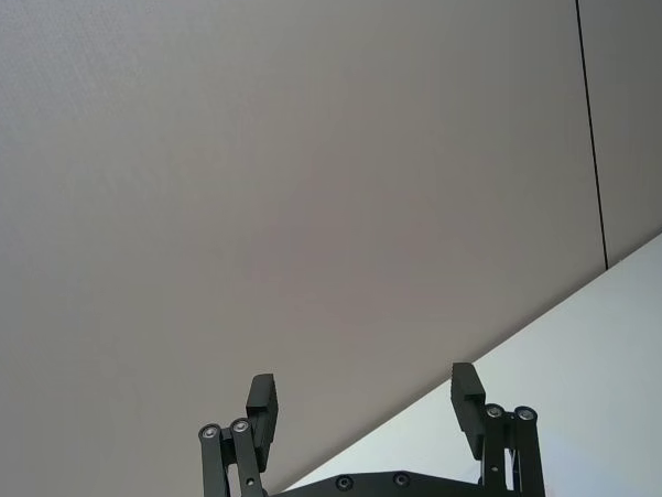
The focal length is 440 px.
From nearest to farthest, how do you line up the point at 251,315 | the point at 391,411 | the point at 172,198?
1. the point at 172,198
2. the point at 251,315
3. the point at 391,411

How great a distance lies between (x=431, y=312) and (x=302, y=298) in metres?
0.155

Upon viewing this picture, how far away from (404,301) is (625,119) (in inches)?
15.73

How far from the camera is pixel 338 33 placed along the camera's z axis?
33.7 cm

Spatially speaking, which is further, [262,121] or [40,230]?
[262,121]

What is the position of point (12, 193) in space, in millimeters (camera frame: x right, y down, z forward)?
(-190, -33, 259)

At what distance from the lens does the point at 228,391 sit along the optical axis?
358 millimetres

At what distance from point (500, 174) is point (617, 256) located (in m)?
0.285

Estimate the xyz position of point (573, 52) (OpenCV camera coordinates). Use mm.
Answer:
(277, -224, 484)

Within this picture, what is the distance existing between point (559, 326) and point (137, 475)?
0.403 m

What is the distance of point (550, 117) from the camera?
488 millimetres

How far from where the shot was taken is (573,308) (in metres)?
0.453

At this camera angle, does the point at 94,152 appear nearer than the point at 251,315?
Yes

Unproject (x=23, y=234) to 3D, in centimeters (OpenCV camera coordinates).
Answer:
(-18.9, -0.9, 26.7)

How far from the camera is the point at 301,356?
387 mm

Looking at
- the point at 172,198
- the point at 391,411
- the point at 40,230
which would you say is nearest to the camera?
the point at 40,230

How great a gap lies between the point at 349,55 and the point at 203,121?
13.1 cm

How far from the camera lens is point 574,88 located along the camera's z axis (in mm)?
499

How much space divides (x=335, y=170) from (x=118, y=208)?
168mm

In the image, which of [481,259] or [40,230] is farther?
[481,259]

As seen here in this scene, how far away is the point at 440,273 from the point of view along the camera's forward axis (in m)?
0.451

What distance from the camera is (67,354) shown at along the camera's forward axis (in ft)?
0.963

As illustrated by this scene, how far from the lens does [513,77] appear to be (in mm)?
444
